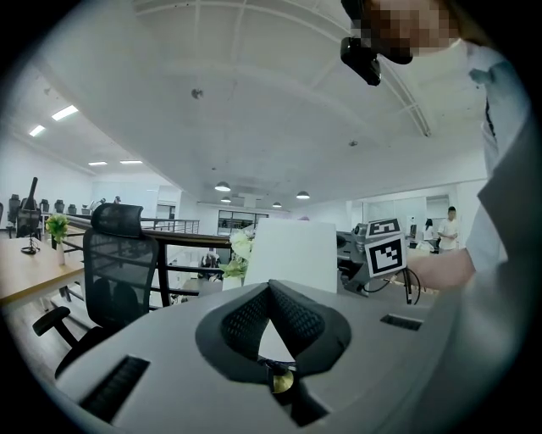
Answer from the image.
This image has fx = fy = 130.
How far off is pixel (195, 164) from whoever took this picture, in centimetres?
About 382.1 centimetres
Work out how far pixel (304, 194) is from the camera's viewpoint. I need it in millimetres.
About 4441 millimetres
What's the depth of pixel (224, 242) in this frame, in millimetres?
About 782 millimetres
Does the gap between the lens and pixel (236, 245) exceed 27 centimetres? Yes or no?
Yes
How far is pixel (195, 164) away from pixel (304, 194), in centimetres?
About 396.9 centimetres
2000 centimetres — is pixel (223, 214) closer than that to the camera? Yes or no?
Yes
